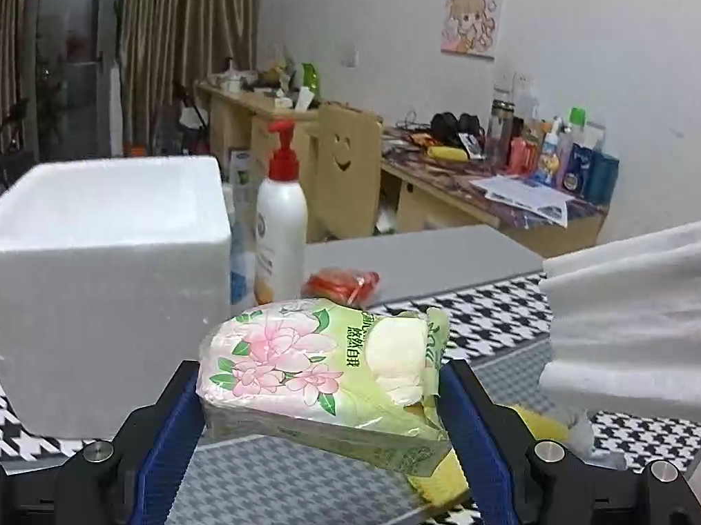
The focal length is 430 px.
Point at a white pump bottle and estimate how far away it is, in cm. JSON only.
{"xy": [281, 216], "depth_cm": 36.6}
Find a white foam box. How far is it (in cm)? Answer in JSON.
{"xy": [98, 279], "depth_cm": 20.8}
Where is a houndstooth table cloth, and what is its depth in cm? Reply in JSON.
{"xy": [251, 506], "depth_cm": 23.8}
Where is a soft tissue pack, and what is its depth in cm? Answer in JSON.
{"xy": [320, 374], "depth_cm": 10.6}
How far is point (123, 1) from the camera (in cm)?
288.9
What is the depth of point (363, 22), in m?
2.040
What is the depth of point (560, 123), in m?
1.130
